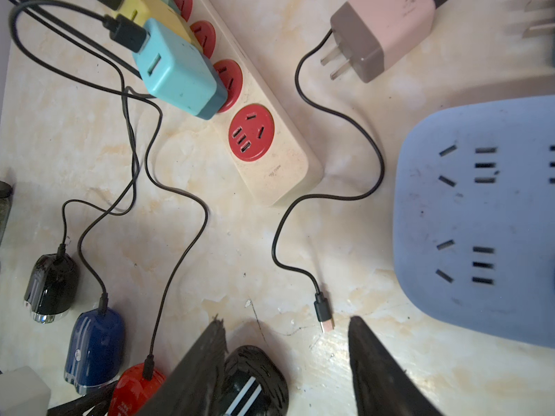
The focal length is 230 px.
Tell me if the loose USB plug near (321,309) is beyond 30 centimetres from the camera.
no
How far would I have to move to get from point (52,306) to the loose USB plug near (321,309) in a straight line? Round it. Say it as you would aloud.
thirty-two centimetres
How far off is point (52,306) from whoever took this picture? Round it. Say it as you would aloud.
twenty-nine centimetres
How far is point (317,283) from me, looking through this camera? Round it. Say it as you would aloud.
sixteen centimetres
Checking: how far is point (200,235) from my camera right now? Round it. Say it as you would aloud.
twenty-two centimetres
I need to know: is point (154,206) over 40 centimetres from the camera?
no
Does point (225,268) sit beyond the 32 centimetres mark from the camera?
no
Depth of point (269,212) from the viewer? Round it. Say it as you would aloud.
nineteen centimetres
